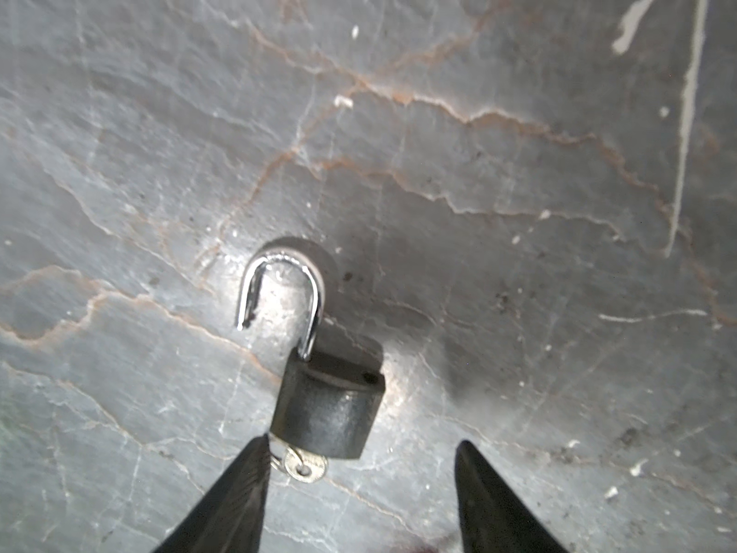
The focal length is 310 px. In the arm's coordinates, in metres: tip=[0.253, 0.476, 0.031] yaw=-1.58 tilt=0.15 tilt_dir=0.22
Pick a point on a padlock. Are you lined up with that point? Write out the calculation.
Padlock: pixel (328, 411)
Spot straight below the gripper: (359, 441)
Gap right in the picture ≈ -0.009 m
Gap up in the picture ≈ 0.012 m
Picture right, in the arm's axes = (cos(yaw), sin(yaw)) = (cos(-1.58), sin(-1.58)) = (-0.009, -1.000)
Picture up, in the arm's axes = (-sin(yaw), cos(yaw)) = (1.000, -0.009)
Move = gap right * picture right + gap up * picture up = -0.009 * (-0.009, -1.000) + 0.012 * (1.000, -0.009) = (0.012, 0.009) m
New position = tip + move = (0.253, 0.476) + (0.012, 0.009) = (0.265, 0.485) m
Distance to move = sqrt(0.012^2 + 0.009^2) = 0.015 m
Lined up (within 0.02 m)? 0.015 < 0.02, so yes
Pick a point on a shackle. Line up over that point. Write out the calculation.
Shackle: pixel (281, 287)
Spot straight below the gripper: (359, 441)
Gap right in the picture ≈ -0.024 m
Gap up in the picture ≈ 0.045 m
Picture right, in the arm's axes = (cos(yaw), sin(yaw)) = (cos(-1.58), sin(-1.58)) = (-0.009, -1.000)
Picture up, in the arm's axes = (-sin(yaw), cos(yaw)) = (1.000, -0.009)
Move = gap right * picture right + gap up * picture up = -0.024 * (-0.009, -1.000) + 0.045 * (1.000, -0.009) = (0.045, 0.024) m
New position = tip + move = (0.253, 0.476) + (0.045, 0.024) = (0.298, 0.500) m
Distance to move = sqrt(0.045^2 + 0.024^2) = 0.051 m
Lined up before the move (within 0.02 m)? 0.051 >= 0.02, so no
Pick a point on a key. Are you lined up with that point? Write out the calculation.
Key: pixel (305, 467)
Spot straight below the gripper: (359, 441)
Gap right in the picture ≈ -0.021 m
Gap up in the picture ≈ -0.025 m
Picture right, in the arm's axes = (cos(yaw), sin(yaw)) = (cos(-1.58), sin(-1.58)) = (-0.009, -1.000)
Picture up, in the arm's axes = (-sin(yaw), cos(yaw)) = (1.000, -0.009)
Move = gap right * picture right + gap up * picture up = -0.021 * (-0.009, -1.000) + (-0.025) * (1.000, -0.009) = (-0.025, 0.021) m
New position = tip + move = (0.253, 0.476) + (-0.025, 0.021) = (0.228, 0.497) m
Distance to move = sqrt((-0.025)^2 + 0.021^2) = 0.033 m
Lined up (within 0.02 m)? 0.033 >= 0.02, so no
